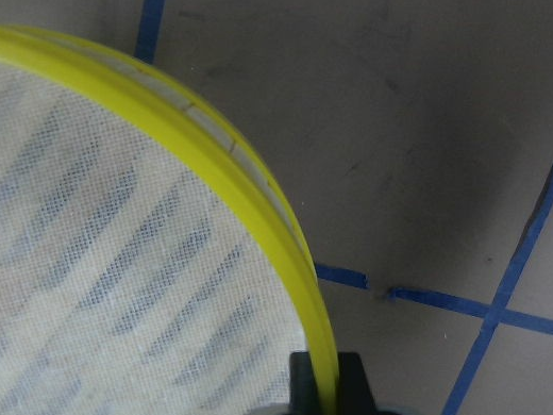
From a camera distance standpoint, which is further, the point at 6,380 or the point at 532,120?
the point at 532,120

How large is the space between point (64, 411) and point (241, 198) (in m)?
0.113

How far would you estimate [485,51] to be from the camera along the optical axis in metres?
0.254

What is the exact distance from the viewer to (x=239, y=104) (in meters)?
0.264

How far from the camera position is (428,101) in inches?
10.33

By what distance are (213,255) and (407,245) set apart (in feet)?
0.539

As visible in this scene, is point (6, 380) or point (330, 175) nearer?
point (6, 380)

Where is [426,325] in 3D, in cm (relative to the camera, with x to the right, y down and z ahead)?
(9.4, 7.4, 30.7)

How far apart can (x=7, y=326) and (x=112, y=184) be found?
61mm

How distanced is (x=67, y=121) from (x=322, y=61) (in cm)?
15.0

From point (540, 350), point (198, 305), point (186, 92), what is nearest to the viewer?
point (186, 92)

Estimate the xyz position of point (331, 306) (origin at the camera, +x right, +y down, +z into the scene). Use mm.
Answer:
(34, 61, 303)

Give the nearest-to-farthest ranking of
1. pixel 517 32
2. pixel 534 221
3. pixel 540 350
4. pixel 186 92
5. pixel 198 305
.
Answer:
1. pixel 186 92
2. pixel 198 305
3. pixel 517 32
4. pixel 534 221
5. pixel 540 350

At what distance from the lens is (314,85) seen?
26.0 cm

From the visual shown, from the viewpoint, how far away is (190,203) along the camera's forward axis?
15.2 centimetres

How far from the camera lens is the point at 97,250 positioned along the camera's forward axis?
6.19 inches

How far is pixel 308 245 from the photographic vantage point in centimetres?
29.0

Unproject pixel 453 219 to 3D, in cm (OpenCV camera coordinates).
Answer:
(10.3, 0.7, 28.4)

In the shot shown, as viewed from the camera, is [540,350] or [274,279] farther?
[540,350]

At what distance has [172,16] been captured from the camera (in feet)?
0.820

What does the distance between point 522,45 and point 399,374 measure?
210 millimetres

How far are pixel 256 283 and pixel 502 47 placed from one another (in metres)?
0.190

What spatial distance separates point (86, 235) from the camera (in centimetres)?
15.6
